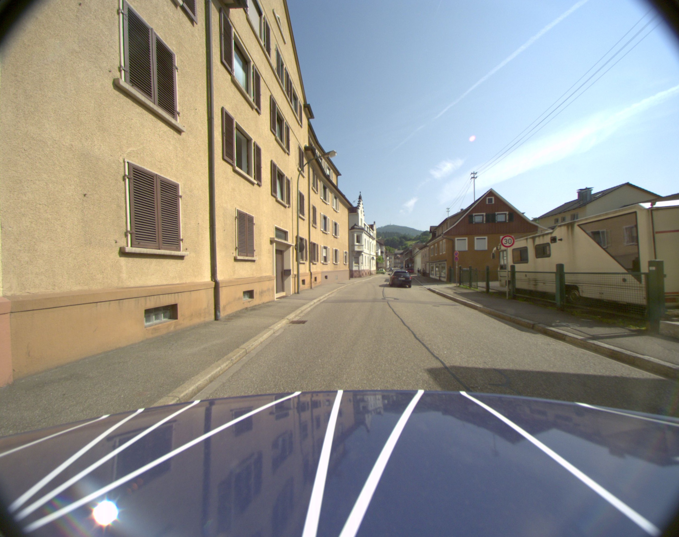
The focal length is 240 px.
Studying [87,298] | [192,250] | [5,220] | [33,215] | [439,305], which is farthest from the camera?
[439,305]

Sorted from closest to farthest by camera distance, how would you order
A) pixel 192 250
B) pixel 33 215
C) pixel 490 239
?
pixel 33 215
pixel 192 250
pixel 490 239

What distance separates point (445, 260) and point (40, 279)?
27907mm

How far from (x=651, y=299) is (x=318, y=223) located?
709 inches

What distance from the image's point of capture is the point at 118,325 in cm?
405

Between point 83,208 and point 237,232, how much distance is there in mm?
4202

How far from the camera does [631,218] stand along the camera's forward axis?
670cm

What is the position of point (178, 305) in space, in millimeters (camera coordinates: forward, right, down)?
(5301, -3617, 771)

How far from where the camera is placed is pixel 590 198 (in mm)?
30805

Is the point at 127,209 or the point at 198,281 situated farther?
the point at 198,281

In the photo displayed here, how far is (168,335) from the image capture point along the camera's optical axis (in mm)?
5026

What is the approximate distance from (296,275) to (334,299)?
8.74ft

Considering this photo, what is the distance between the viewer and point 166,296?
498 centimetres

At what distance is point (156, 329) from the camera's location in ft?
16.4

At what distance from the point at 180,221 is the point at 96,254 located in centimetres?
190

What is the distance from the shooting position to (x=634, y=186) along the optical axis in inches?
1162

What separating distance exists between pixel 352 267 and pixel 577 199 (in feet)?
119

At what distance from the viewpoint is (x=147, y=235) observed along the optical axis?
15.2ft

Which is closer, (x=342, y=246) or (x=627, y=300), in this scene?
(x=627, y=300)

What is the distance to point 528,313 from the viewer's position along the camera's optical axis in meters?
8.29

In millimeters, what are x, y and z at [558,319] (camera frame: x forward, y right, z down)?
(7351, 6717, 1477)

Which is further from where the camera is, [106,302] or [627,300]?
[627,300]

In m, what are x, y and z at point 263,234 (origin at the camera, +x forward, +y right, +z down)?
(9.77, -3.17, -1.52)
